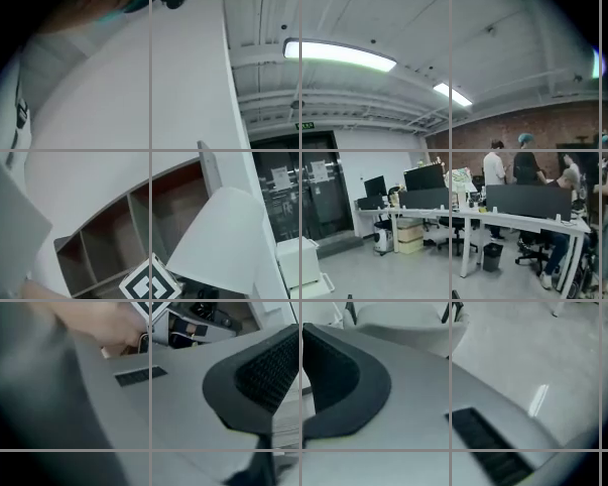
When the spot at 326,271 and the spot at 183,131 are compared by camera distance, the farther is the spot at 326,271.
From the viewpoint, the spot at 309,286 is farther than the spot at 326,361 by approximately 977 millimeters.
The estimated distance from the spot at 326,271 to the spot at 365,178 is 2400 millimeters.
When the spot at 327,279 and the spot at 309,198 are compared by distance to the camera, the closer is the spot at 327,279.
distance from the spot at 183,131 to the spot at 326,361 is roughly 723 millimeters
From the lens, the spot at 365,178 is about 3284 millimeters away.
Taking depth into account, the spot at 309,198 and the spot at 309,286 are 2485 millimeters apart.
